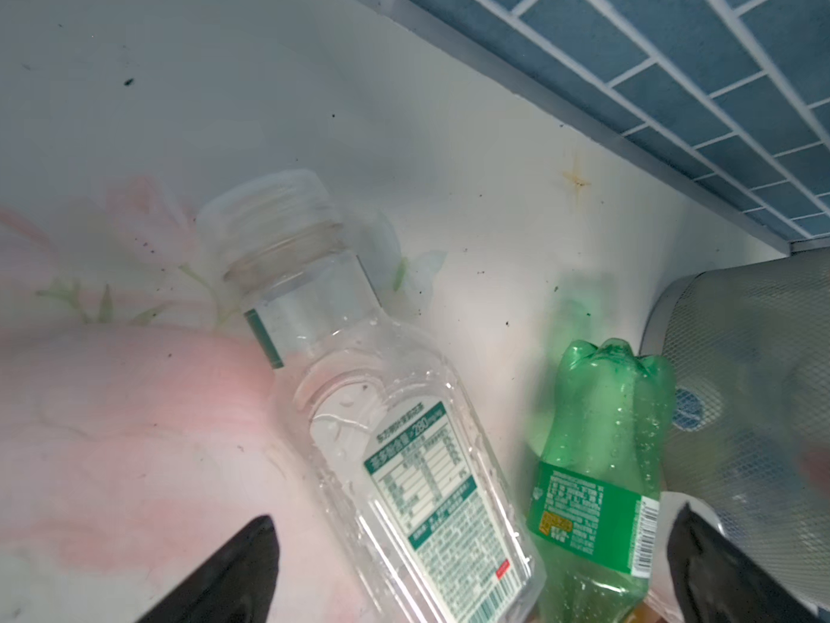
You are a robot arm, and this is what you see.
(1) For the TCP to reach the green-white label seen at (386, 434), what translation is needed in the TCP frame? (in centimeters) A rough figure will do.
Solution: 2 cm to the left, 0 cm up and 3 cm forward in the hand's frame.
